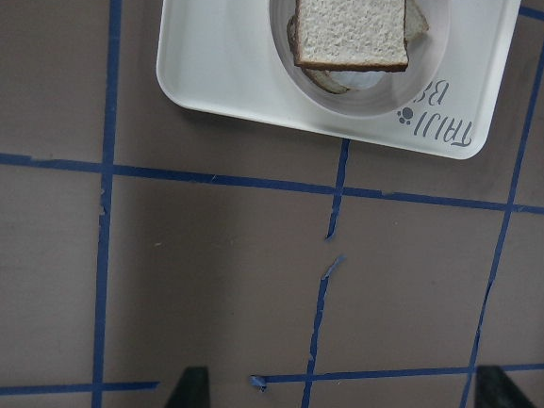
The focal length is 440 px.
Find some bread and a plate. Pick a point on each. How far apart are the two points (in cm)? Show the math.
Bread: pixel (346, 31), depth ≈ 40.5 cm
Plate: pixel (397, 88), depth ≈ 48.0 cm
Gap in the image plane ≈ 7.0 cm
Depth gap = 48.0 - 40.5 = 7.5 cm
Total distance = √(gap in the image plane² + depth gap²) = √(7.0² + 7.5²) = 10.3 cm
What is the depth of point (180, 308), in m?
0.469
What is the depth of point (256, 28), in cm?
42.5
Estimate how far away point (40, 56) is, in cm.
37.8
